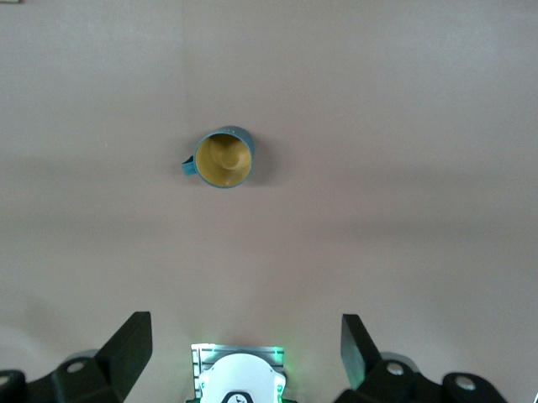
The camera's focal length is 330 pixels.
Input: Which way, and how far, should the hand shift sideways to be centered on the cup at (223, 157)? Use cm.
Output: left 6.5
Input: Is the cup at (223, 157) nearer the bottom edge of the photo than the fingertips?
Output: no
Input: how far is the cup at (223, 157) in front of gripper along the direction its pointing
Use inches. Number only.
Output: 15.5
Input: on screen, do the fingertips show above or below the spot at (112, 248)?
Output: below
